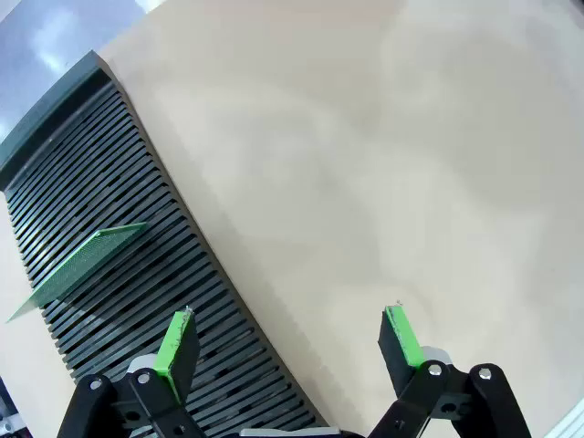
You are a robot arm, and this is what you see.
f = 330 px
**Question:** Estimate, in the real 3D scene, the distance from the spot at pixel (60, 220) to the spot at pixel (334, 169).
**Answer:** 24.7cm

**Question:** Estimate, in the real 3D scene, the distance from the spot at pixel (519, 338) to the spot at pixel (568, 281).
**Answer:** 7.3cm

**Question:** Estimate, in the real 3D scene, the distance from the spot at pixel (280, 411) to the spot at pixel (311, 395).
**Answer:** 3.1cm

